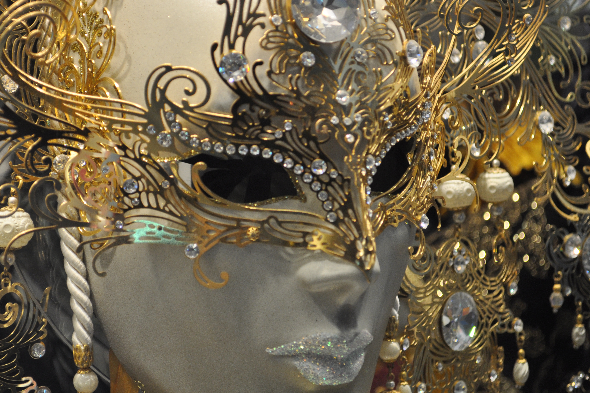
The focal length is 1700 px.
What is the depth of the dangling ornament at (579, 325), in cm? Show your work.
Edges: (578, 301), (578, 348)
Real size ≈ 2.4 cm
Size in the image = 348 - 301 = 47 px
Distance from the camera = focal length * real size / size in the image = 1700 * 2.4 / 47 = 86.8 cm
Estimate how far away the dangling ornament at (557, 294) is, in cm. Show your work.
Edges: (556, 272), (556, 312)
Real size ≈ 2.2 cm
Size in the image = 312 - 272 = 40 px
Distance from the camera = focal length * real size / size in the image = 1700 * 2.2 / 40 = 93.5 cm
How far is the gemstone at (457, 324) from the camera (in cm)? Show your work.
Edges: (460, 291), (459, 351)
Real size ≈ 3.0 cm
Size in the image = sqrt((460 - 459)^2 + (351 - 291)^2) = 60 px
Distance from the camera = focal length * real size / size in the image = 1700 * 3.0 / 60 = 85.0 cm
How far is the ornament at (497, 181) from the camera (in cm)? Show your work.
Edges: (495, 159), (495, 203)
Real size ≈ 2.1 cm
Size in the image = 203 - 159 = 44 px
Distance from the camera = focal length * real size / size in the image = 1700 * 2.1 / 44 = 81.1 cm
